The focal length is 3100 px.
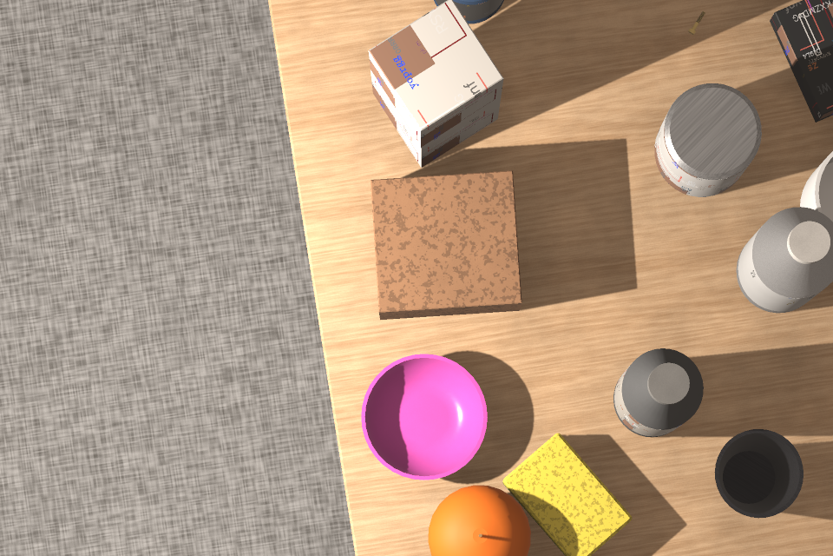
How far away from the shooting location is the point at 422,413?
243.4 centimetres

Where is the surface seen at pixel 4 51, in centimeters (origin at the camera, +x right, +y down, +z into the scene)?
(-44.9, -24.6, 338.2)

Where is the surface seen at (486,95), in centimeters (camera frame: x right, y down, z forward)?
(5.2, -13.5, 230.0)

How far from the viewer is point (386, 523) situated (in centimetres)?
242.9

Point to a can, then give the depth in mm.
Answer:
[707,140], 2349 mm

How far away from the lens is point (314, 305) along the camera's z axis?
10.999ft

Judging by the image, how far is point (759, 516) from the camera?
2350mm

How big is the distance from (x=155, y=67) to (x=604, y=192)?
103.3 cm

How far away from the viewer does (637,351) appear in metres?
2.443

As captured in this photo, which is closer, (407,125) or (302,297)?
(407,125)

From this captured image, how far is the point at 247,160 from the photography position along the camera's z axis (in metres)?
3.369

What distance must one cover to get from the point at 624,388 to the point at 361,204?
0.282 metres

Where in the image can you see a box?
(436,82)

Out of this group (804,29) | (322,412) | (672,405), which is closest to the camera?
(672,405)

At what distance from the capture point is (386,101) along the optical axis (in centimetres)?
238.8

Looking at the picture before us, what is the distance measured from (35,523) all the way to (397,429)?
990mm

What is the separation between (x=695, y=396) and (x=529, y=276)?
0.209 meters

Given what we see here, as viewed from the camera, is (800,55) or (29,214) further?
(29,214)

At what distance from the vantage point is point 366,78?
8.090 ft
